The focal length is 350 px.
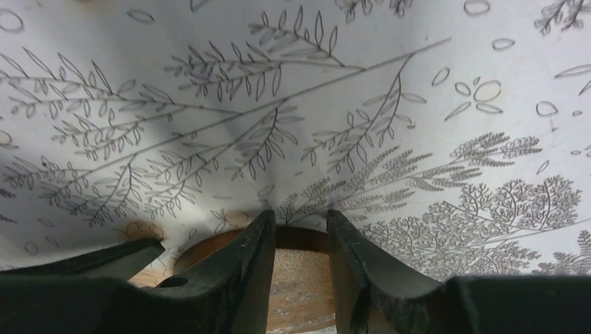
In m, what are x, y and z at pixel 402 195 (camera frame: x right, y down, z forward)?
(0.045, 0.012, 0.143)

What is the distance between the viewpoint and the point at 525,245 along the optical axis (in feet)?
0.577

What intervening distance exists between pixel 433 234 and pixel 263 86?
0.374ft

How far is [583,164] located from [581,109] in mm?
32

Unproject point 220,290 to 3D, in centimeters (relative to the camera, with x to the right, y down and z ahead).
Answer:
(-1.5, 2.5, 6.8)

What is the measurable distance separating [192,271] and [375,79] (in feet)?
0.242

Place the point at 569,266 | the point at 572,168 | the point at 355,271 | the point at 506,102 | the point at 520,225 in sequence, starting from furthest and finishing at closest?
the point at 569,266 → the point at 520,225 → the point at 572,168 → the point at 506,102 → the point at 355,271

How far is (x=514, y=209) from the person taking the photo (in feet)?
0.502

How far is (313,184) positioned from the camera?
13.6cm

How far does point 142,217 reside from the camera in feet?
0.484

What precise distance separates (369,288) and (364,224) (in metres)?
0.093

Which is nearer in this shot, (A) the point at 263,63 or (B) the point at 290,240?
(A) the point at 263,63

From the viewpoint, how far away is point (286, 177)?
0.436 feet

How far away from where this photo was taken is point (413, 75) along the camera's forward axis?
10.3cm

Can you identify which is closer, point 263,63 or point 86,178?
point 263,63

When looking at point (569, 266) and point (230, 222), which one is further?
point (569, 266)

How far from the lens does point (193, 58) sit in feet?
0.317

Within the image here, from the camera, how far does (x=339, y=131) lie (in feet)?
0.385

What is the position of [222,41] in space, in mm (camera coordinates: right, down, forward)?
(-20, -34, 93)

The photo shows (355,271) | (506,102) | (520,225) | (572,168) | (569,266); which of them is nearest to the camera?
(355,271)

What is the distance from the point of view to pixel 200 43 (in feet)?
0.307

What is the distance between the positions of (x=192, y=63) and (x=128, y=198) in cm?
7.0
